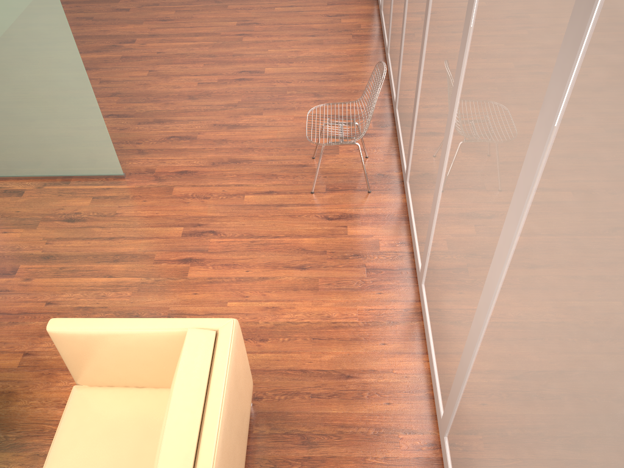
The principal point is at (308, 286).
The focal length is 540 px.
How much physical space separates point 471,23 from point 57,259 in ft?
10.1

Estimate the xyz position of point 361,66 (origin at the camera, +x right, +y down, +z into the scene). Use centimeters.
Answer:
(55, -223, 547)

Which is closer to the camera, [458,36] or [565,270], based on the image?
[565,270]

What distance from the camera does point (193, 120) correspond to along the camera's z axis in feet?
16.2

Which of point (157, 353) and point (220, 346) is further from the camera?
point (157, 353)

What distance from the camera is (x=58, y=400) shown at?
3.08 meters

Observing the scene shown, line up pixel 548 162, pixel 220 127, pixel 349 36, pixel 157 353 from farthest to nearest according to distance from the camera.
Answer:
pixel 349 36
pixel 220 127
pixel 157 353
pixel 548 162

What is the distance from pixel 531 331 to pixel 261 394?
1.83m

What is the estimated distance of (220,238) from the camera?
12.8ft

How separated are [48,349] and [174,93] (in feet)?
9.87

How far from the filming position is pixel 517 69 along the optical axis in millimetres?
1640

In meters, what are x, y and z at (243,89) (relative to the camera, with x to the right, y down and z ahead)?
(-0.63, -1.92, 5.26)

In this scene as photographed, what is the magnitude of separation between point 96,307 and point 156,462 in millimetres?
1842

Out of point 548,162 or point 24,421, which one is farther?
point 24,421

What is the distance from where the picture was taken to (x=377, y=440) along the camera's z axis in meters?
2.85

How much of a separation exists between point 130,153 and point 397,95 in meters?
2.35

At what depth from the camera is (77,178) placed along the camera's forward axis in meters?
4.43

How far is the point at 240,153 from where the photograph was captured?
15.0 ft

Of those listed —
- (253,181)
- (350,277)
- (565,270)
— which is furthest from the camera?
(253,181)

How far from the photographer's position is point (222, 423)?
6.88ft

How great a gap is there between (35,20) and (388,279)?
2.84m

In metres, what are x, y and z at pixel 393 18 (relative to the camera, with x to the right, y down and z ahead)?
(0.78, -2.46, 4.94)

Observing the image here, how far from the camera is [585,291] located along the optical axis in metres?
1.20
